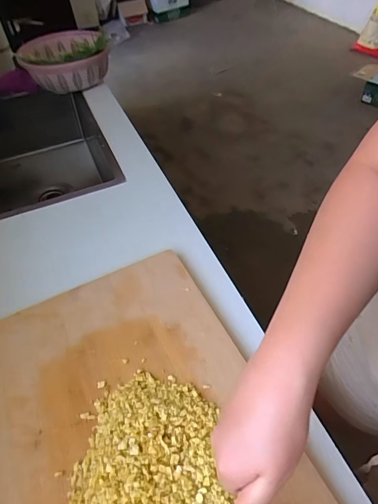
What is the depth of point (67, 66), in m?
0.979
